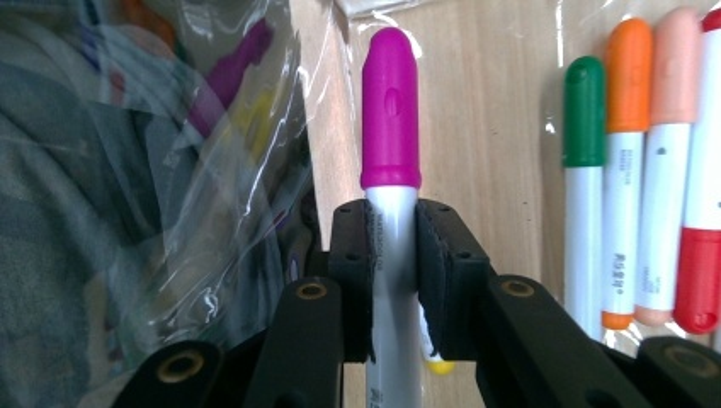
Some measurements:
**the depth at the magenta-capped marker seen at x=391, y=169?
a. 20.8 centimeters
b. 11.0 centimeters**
b

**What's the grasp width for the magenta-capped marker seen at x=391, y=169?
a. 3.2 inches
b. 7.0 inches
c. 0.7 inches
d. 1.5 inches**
c

